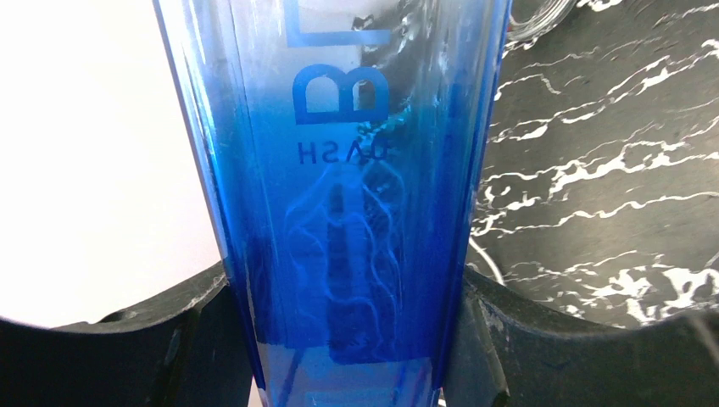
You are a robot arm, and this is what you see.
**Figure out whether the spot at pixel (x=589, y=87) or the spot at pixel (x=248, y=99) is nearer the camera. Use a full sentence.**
In the comparison between the spot at pixel (x=248, y=99) and the spot at pixel (x=589, y=87), the closer to the camera is the spot at pixel (x=248, y=99).

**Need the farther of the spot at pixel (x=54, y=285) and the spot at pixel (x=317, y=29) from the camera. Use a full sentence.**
Out of the spot at pixel (x=54, y=285) and the spot at pixel (x=317, y=29), the one further from the camera is the spot at pixel (x=54, y=285).

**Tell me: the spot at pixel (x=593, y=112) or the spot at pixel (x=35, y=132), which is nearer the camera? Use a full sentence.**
From the camera's viewpoint, the closer of the spot at pixel (x=593, y=112) and the spot at pixel (x=35, y=132) is the spot at pixel (x=593, y=112).

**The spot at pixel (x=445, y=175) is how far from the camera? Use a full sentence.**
Along the camera's viewing axis, the spot at pixel (x=445, y=175) is 0.092 m out.

